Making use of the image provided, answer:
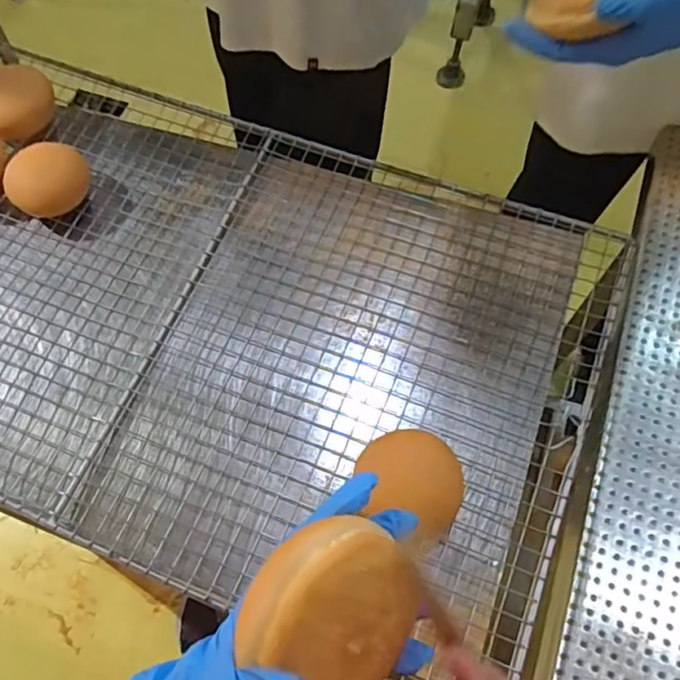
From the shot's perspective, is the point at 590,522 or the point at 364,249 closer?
the point at 590,522

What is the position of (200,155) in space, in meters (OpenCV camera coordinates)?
(-0.182, -0.228, 0.766)

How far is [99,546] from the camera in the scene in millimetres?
520

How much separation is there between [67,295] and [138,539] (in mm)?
299

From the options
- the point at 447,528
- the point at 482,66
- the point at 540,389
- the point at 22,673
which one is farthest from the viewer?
the point at 482,66

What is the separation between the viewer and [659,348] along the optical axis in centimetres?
66.3

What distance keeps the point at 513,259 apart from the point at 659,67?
260mm

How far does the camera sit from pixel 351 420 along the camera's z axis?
2.000ft

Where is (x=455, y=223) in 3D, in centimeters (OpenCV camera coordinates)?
(12.8, -12.9, 73.5)

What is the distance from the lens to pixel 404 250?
2.340 ft

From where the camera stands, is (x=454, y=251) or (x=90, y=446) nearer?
(x=90, y=446)

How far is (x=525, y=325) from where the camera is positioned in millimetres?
670

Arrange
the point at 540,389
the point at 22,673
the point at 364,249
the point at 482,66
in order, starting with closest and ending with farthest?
1. the point at 540,389
2. the point at 364,249
3. the point at 22,673
4. the point at 482,66

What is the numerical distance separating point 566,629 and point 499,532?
9.5 centimetres

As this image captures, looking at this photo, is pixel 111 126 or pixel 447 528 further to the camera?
pixel 111 126

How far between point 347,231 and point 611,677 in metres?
0.513

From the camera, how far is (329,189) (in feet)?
2.465

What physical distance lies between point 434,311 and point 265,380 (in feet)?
0.658

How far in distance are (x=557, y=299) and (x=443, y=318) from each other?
4.93 inches

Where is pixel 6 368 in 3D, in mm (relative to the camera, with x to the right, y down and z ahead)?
(-363, 33, 607)

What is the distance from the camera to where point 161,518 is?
0.541 m

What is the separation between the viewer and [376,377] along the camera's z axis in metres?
0.634

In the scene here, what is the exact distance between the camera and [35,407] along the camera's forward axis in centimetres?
59.3
